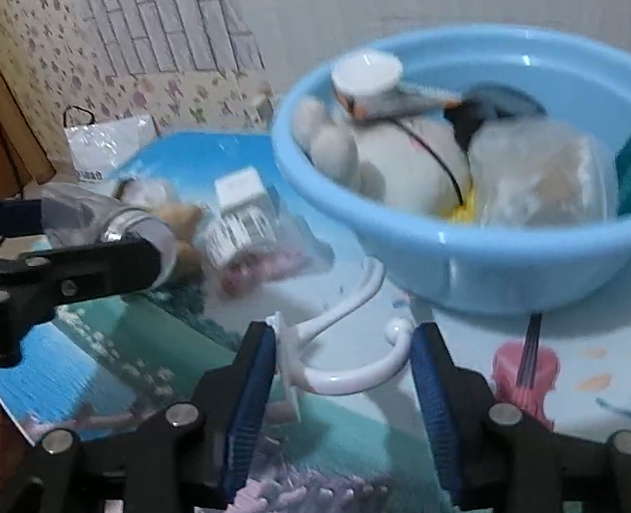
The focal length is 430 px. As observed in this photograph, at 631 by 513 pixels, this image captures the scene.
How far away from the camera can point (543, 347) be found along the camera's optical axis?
0.650 feet

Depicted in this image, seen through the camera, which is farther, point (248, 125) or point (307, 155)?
point (248, 125)

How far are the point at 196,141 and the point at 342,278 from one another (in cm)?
29.2

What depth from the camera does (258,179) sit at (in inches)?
12.83

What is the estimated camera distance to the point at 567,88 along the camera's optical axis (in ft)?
0.859

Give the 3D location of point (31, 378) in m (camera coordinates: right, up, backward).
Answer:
(-0.215, -0.096, -0.262)

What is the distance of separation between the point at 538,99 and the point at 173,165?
360mm

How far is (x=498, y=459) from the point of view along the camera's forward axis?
69 millimetres

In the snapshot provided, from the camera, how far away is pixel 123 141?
47.73 inches

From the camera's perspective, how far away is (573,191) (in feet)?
0.567

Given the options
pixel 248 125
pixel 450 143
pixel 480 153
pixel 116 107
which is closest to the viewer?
pixel 480 153

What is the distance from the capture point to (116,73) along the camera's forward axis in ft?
3.738

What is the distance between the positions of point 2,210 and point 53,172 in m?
2.138

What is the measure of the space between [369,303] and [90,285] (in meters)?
0.163

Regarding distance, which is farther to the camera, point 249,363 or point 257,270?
point 257,270

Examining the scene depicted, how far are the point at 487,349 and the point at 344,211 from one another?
112 mm

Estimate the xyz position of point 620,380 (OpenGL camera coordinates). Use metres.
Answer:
(0.152, -0.067, -0.170)

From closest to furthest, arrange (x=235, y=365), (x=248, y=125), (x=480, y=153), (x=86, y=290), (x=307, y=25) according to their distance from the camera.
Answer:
(x=235, y=365) < (x=86, y=290) < (x=480, y=153) < (x=307, y=25) < (x=248, y=125)

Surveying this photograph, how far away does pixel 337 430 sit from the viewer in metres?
0.197

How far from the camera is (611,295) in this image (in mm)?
205

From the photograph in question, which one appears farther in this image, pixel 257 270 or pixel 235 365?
pixel 257 270

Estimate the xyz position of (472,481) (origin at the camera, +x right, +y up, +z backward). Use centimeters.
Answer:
(2.7, -4.1, -6.6)

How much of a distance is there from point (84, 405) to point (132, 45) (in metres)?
1.100
